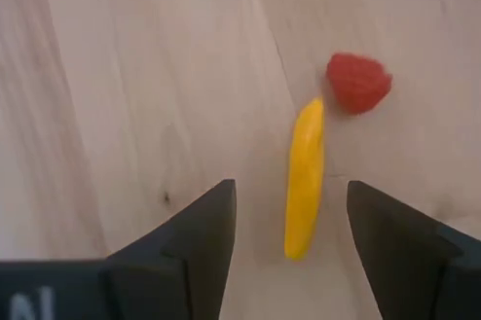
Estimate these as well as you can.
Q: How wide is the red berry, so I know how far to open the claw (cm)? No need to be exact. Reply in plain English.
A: Looks like 3 cm.
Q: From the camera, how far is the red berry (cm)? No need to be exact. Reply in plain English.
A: Approximately 13 cm.
